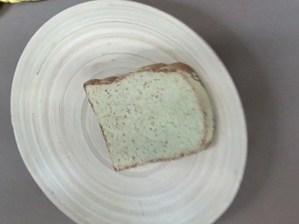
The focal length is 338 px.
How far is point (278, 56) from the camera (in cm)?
35.1
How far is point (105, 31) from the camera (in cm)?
36.5
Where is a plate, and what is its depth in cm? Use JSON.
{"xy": [50, 136], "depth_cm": 44.0}
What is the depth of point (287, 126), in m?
0.37
